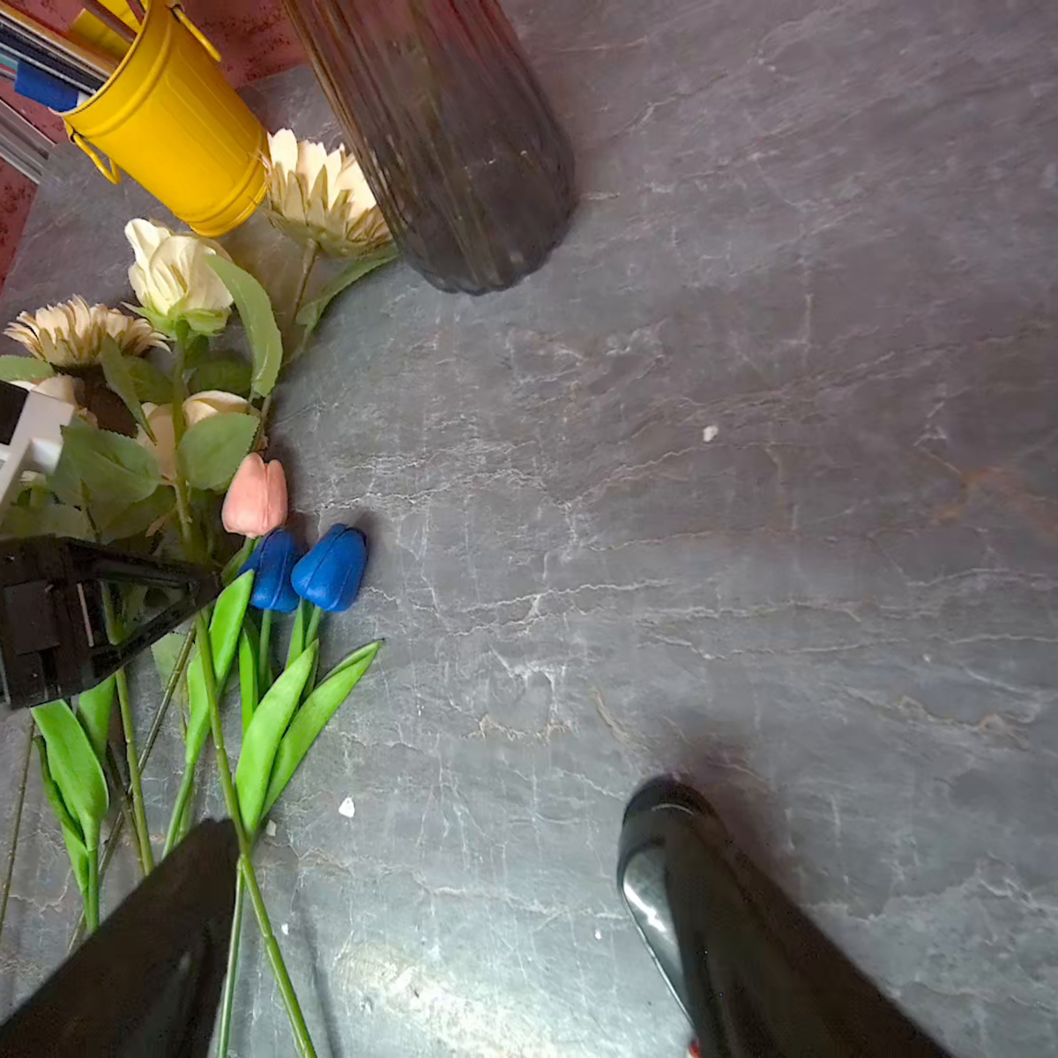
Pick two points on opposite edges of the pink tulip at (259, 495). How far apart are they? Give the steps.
Actual size ≈ 4.3 cm
Edges: (246, 536), (271, 462)
Size in the image = sqrt((271 - 246)^2 + (536 - 462)^2) = 78 px
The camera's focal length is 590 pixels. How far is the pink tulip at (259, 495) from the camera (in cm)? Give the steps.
Depth = focal length * actual size / size in the image = 590 * 4.3 / 78 = 32.5 cm
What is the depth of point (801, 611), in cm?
23.6
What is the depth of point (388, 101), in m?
0.24
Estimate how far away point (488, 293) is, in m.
0.34
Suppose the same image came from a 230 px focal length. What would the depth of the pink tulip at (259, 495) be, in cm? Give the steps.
Depth = focal length * actual size / size in the image = 230 * 4.3 / 78 = 12.7 cm
